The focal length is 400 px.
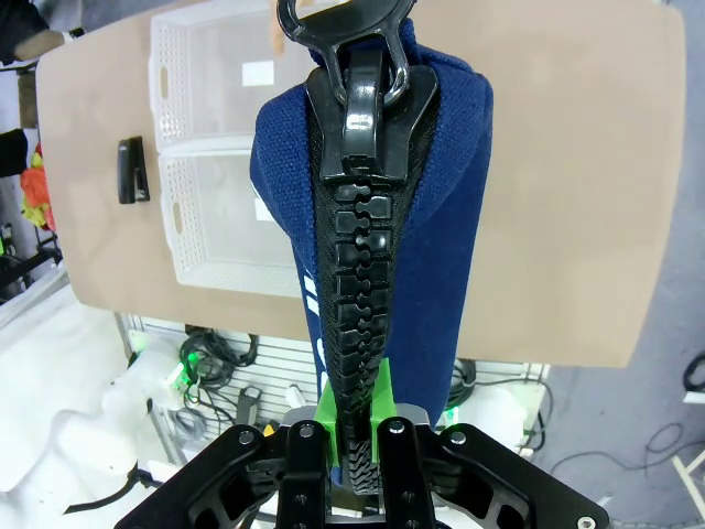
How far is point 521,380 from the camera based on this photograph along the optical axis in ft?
2.545

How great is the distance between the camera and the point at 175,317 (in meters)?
0.749

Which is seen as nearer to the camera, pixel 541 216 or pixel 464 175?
pixel 464 175

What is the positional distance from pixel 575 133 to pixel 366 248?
507mm

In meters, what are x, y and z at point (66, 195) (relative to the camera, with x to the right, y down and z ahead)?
(-0.617, -0.162, 0.693)

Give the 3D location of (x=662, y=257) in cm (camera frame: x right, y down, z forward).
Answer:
(47.9, -2.2, 49.0)

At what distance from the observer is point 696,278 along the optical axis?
127.8cm

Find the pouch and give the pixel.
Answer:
(441, 219)

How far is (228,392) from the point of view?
98.3 centimetres

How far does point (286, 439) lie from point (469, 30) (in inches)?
20.37

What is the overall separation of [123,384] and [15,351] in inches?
42.43

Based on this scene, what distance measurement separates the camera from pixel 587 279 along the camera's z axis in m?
0.536

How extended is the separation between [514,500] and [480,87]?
4.10 inches

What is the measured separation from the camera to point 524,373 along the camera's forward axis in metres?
0.772

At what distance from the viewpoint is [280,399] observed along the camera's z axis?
95.8 cm

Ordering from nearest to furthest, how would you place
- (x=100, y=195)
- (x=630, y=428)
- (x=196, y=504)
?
(x=196, y=504)
(x=100, y=195)
(x=630, y=428)

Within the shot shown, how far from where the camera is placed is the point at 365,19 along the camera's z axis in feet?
0.266

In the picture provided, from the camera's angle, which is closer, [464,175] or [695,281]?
[464,175]
